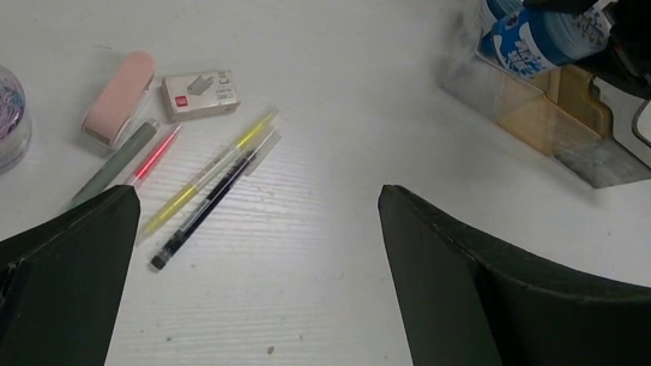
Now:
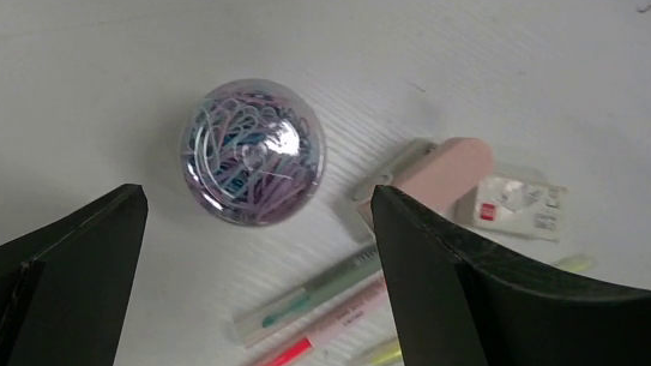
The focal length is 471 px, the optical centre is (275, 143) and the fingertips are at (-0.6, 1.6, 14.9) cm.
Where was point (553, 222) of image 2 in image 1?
[230, 92]
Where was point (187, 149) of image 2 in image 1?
out of view
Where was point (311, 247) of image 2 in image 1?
[70, 173]
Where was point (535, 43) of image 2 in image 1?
out of view
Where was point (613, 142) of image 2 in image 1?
[256, 35]
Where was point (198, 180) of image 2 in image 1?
out of view
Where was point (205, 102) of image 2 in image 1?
out of view
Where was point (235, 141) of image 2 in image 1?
out of view
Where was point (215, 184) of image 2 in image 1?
out of view
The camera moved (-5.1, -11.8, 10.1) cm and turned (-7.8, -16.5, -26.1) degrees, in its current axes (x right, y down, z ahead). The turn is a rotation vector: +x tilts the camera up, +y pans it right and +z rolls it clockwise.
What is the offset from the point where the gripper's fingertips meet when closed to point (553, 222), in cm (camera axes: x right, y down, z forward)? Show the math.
Match in image 1: (230, 92)
Lens distortion: small
Corrected for the turn = (230, 92) rotated by (7.8, 16.5, 26.1) degrees = (407, 42)
Shift in y = 42 - 222 = -180 px
Pixels from centre = 42 - 143 = -101 px
Depth = (focal length · move down - pixels from centre · move ahead) / shift = (471 · (-11.8) - (-101) · 10.1) / (-180) = (-5557.8 - (-1020.1)) / (-180) = -4537.7 / (-180) = 25.2 cm
Right of the camera ≈ 15.1 cm
Down from the camera ≈ 4.3 cm
Offset = (right, down, depth) - fingertips = (15.1, 4.3, 25.2) - (-0.6, 1.6, 14.9) = (15.7, 2.7, 10.3) cm
If I closed now, would that point be between the fingertips? no
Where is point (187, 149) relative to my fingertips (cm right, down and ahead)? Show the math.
Match in image 1: out of view, so can't triangulate
Depth ≈ 18.2 cm
Right of the camera = (x - centre x) · depth / focal length = (187 - 275) · 18.2 / 471 = -3.4 cm
Down from the camera = (y - centre y) · depth / focal length = (149 - 143) · 18.2 / 471 = 0.2 cm
Offset = (right, down, depth) - fingertips = (-3.4, 0.2, 18.2) - (-0.6, 1.6, 14.9) = (-2.8, -1.4, 3.3) cm
If I closed now, would that point be between the fingertips? no
